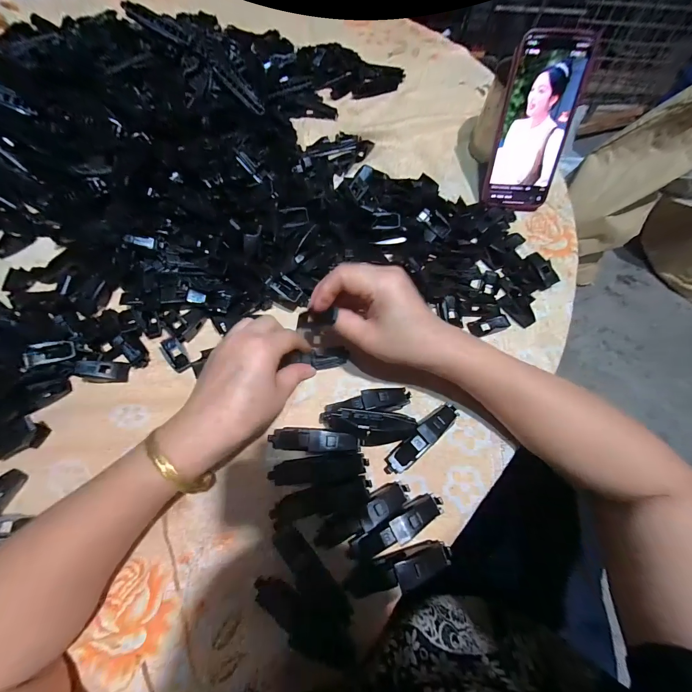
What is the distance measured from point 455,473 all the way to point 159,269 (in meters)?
0.367

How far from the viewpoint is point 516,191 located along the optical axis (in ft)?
1.213

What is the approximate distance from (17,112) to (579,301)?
1582 mm

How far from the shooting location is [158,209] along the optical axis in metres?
0.342

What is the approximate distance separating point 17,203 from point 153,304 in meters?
0.238

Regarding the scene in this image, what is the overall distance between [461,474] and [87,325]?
15.31 inches

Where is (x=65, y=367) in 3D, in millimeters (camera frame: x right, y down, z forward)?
(-266, 21, 289)

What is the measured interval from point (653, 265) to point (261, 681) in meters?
1.583

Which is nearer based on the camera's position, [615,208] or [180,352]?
[180,352]

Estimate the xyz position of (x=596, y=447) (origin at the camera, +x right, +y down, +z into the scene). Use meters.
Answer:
(0.198, 0.080, 0.240)

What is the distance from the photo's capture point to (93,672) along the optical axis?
210 millimetres

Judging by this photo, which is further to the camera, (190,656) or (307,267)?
(307,267)

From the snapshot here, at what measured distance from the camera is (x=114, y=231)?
0.338 meters

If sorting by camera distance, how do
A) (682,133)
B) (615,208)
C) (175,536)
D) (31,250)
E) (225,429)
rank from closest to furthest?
(225,429)
(175,536)
(31,250)
(682,133)
(615,208)

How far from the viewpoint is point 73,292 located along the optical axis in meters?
0.312

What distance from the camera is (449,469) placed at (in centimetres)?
26.6

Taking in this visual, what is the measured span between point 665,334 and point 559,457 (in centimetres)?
137.7

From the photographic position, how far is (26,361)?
0.930 feet

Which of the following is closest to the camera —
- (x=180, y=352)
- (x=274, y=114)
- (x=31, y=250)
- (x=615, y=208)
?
(x=180, y=352)

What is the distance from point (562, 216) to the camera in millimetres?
379

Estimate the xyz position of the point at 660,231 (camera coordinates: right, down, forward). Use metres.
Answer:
(1.051, -0.382, 1.018)

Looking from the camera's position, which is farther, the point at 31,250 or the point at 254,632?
the point at 31,250

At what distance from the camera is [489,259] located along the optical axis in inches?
13.70
